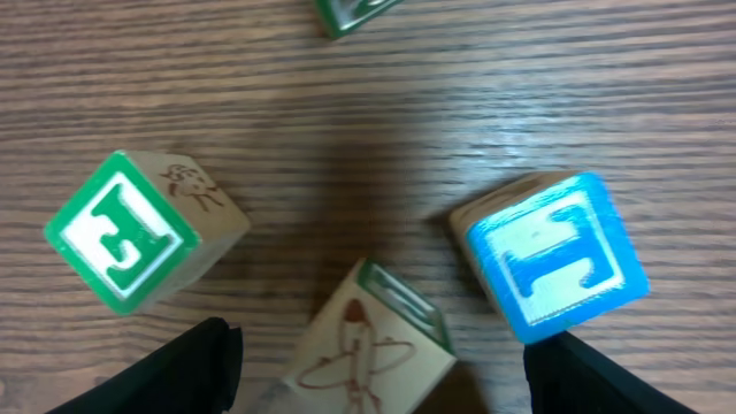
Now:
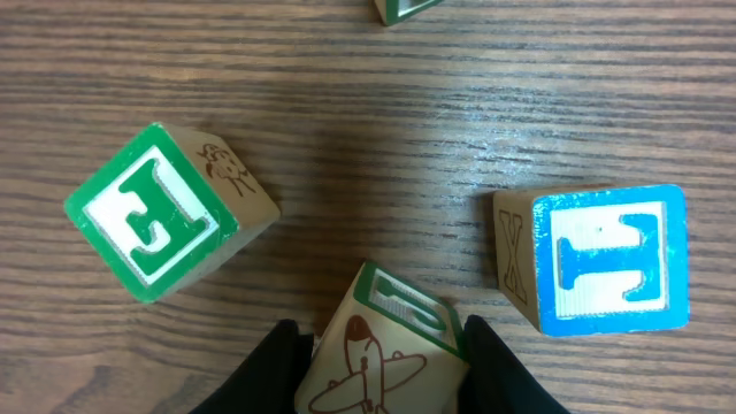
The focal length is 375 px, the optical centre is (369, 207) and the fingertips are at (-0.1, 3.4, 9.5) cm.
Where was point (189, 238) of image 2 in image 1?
[156, 253]
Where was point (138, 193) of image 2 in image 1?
[108, 216]
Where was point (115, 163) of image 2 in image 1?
[85, 190]
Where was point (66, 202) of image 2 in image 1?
[44, 229]
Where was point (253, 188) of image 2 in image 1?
[221, 202]
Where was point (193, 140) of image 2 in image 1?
[157, 163]
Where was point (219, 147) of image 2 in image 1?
[186, 167]
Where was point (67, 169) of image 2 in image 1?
[55, 197]
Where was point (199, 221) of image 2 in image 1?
[164, 237]
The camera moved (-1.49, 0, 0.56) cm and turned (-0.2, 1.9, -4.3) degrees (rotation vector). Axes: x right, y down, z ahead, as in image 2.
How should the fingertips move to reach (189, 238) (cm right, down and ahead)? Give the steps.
Same point in image 1: (156, 253)
Lens distortion: small
Corrected for the turn = (156, 253) rotated by (0.2, -1.9, 4.3) degrees = (136, 236)
Parallax in x = 136 - 189 = -53 px
Pixels from centre = 136 - 369 = -233 px
Depth = (focal length * move right - pixels from centre * move ahead) / parallax = (375 * (-1.49) - (-233) * 0.56) / (-53) = (-558.75 - (-130.48)) / (-53) = -428.27 / (-53) = 8.1 cm
Right of the camera = (x - centre x) * depth / focal length = (189 - 369) * 8.1 / 375 = -3.9 cm
Down from the camera = (y - centre y) * depth / focal length = (238 - 207) * 8.1 / 375 = 0.7 cm
Offset = (right, down, depth) - fingertips = (-3.9, 0.7, 8.1) - (-0.1, 3.4, 9.5) = (-3.8, -2.7, -1.4) cm
Is that point where the fingertips would close? no
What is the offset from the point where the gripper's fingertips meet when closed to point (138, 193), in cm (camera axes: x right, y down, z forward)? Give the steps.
Same point in image 1: (108, 216)
Lens distortion: small
Corrected for the turn = (108, 216) rotated by (0.2, -1.9, 4.3) degrees = (89, 194)
Parallax in x = 89 - 138 = -49 px
Pixels from centre = 89 - 369 = -280 px
Depth = (focal length * move right - pixels from centre * move ahead) / parallax = (375 * (-1.49) - (-280) * 0.56) / (-49) = (-558.75 - (-156.8)) / (-49) = -401.95 / (-49) = 8.2 cm
Right of the camera = (x - centre x) * depth / focal length = (138 - 369) * 8.2 / 375 = -5.1 cm
Down from the camera = (y - centre y) * depth / focal length = (193 - 207) * 8.2 / 375 = -0.3 cm
Offset = (right, down, depth) - fingertips = (-5.1, -0.3, 8.2) - (-0.1, 3.4, 9.5) = (-5.0, -3.7, -1.3) cm
Is that point where the fingertips would close? no
